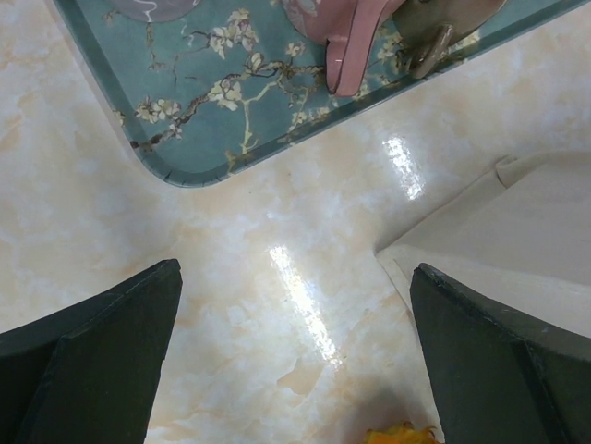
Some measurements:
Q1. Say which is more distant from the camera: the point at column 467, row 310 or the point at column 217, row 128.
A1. point at column 217, row 128

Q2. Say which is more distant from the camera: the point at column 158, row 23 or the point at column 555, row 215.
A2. point at column 158, row 23

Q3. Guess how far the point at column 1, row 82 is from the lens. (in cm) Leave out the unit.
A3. 29

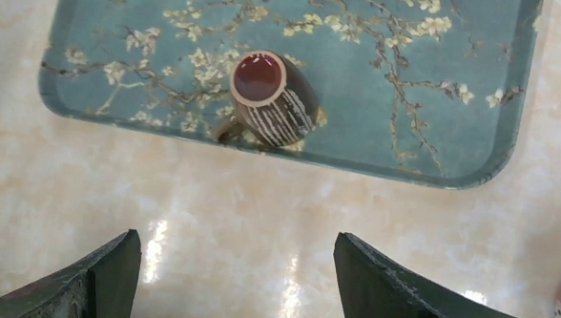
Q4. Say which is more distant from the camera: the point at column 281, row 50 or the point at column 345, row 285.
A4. point at column 281, row 50

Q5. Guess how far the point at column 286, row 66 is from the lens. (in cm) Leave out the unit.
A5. 30

